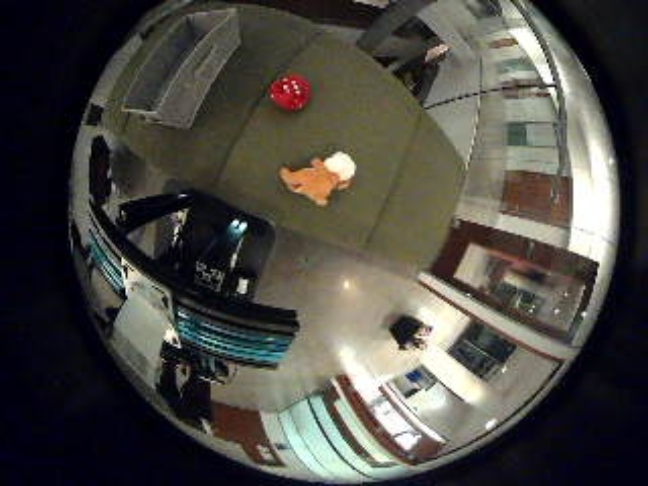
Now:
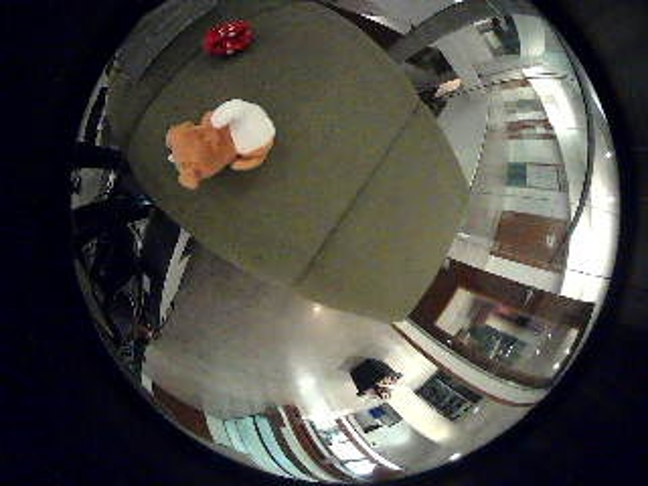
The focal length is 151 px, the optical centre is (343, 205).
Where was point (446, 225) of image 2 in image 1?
[449, 195]
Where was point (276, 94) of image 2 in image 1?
[339, 135]
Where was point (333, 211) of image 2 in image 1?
[381, 199]
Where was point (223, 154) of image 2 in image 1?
[334, 184]
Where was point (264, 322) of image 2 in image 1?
[322, 293]
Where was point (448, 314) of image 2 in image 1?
[466, 269]
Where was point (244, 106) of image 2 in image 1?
[344, 158]
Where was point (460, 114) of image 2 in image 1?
[453, 79]
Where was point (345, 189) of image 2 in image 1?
[386, 185]
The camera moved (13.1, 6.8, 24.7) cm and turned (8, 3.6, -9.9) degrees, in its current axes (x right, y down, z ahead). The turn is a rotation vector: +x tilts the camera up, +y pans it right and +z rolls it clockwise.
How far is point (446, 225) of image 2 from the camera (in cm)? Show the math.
Match in image 1: (449, 195)
Lens distortion: too large to triangulate
Estimated depth: about 55.9 cm
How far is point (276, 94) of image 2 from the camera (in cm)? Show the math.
Match in image 1: (339, 135)
Lens distortion: too large to triangulate
Estimated depth: about 25.6 cm
